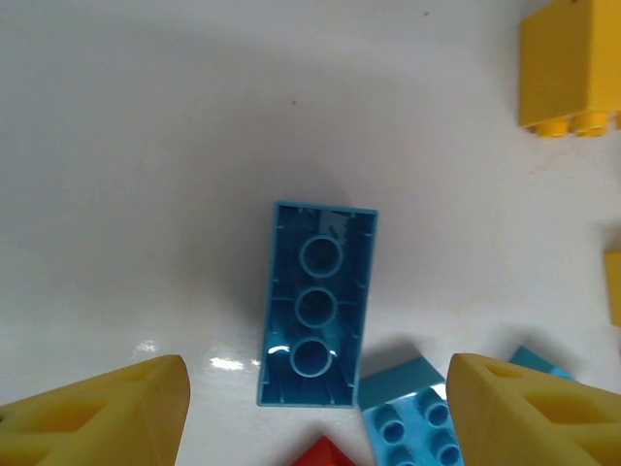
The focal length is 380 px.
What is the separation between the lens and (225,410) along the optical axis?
140mm

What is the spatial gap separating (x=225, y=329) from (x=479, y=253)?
100mm

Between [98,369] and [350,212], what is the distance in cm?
10.4

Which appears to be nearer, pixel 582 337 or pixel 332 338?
pixel 332 338

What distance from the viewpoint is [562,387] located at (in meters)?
0.071

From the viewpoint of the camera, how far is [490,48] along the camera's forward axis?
0.139 m

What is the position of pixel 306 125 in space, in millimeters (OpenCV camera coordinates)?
(-2, -37, 133)

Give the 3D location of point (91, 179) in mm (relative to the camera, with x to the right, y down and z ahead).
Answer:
(-73, -18, 126)

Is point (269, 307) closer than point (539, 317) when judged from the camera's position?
Yes

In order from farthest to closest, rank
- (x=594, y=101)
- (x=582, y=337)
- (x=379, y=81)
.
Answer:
(x=582, y=337) > (x=379, y=81) > (x=594, y=101)

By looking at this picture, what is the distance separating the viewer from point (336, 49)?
5.19 inches

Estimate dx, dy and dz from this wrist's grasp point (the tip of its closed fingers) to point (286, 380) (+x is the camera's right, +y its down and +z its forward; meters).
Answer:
(-0.010, 0.015, 0.035)

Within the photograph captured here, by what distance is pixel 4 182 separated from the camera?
123mm

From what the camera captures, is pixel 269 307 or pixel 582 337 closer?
pixel 269 307

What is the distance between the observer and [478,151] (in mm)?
142

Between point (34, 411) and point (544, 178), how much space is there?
17.0 cm

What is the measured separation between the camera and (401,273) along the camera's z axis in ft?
0.471

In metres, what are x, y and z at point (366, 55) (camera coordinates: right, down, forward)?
(0.019, -0.062, 0.133)

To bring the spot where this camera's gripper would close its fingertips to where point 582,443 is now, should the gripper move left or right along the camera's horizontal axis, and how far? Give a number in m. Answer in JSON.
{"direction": "right", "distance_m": 0.039}

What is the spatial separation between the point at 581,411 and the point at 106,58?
0.510 ft

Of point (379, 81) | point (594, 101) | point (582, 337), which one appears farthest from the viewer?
point (582, 337)

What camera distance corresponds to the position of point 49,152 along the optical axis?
4.86 inches

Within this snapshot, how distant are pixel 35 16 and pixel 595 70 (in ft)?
0.564

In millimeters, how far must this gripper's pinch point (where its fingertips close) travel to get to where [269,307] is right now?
29

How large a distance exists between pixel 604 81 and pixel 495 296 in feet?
0.265

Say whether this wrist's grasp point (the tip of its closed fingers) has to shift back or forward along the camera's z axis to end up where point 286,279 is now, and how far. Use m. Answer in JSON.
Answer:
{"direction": "forward", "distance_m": 0.029}

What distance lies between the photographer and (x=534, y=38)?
132 mm
